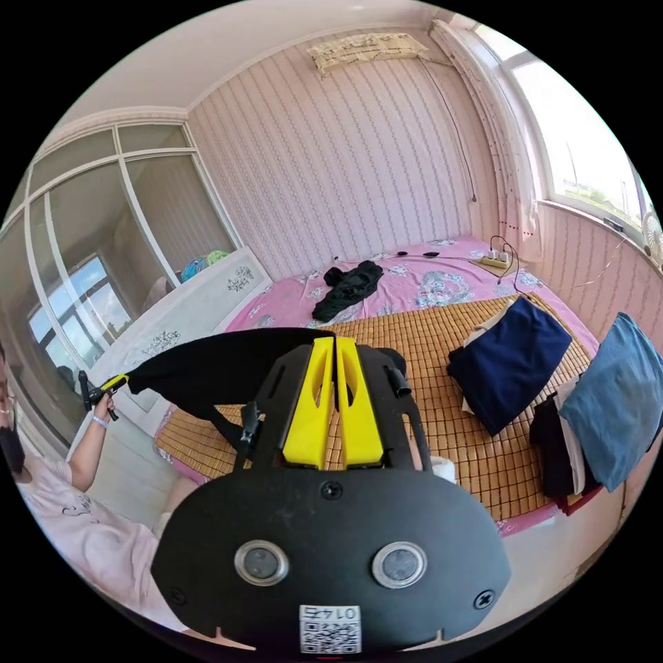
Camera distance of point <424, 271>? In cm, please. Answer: 105.9
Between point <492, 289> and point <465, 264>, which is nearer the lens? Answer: point <492, 289>
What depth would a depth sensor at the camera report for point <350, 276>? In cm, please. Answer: 117.9
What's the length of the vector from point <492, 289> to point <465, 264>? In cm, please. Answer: 32.4
